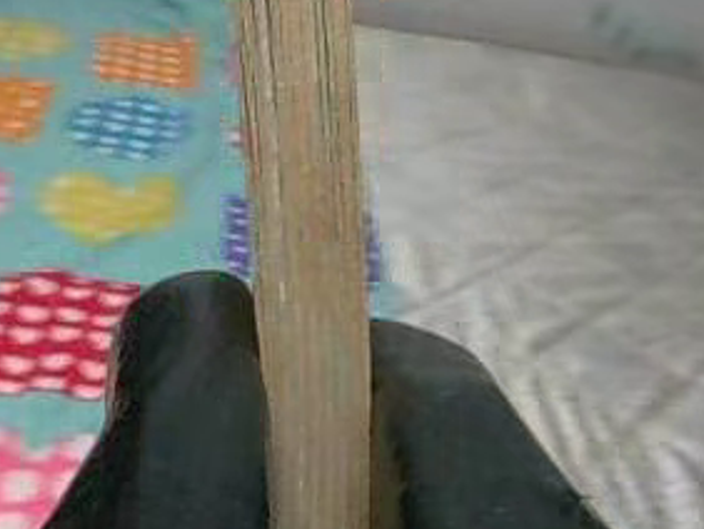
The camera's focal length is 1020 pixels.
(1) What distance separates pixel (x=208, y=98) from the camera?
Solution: 105.7 centimeters
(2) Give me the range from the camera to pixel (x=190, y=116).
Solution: 101.0 centimeters
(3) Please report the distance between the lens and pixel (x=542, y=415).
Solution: 74.2 centimeters
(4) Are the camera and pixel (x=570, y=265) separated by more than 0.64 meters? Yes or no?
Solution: yes
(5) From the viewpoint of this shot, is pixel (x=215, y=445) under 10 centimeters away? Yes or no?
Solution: yes
